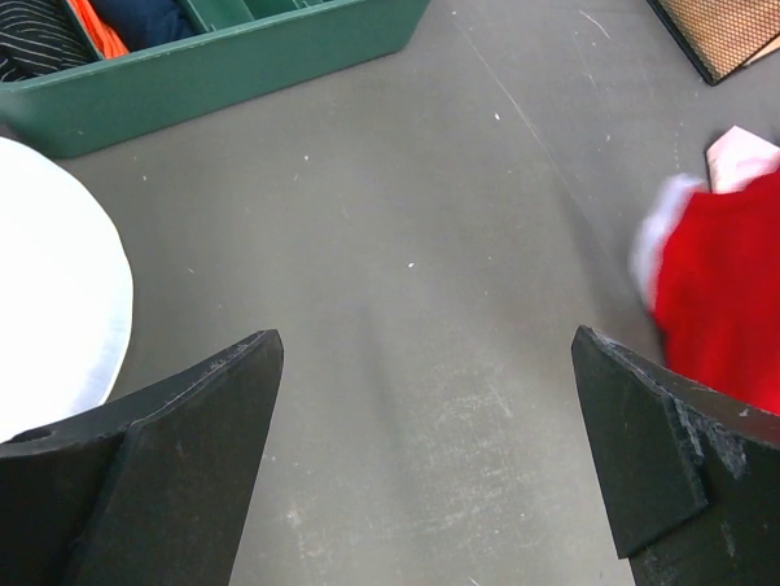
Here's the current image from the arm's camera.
For alignment with the green tray at pixel (283, 26), is a left correction of the hand required?
yes
How far away from the viewer does the black garment at pixel (42, 43) sit? A rough figure will do. Spell it out.
twenty-six centimetres
Is the black garment at pixel (42, 43) on the left or right of the gripper as seen in the photo?
left
Tell me whether the jaws would still fall short of the green tray at pixel (283, 26) once pushed 50 centimetres along their axis.
no
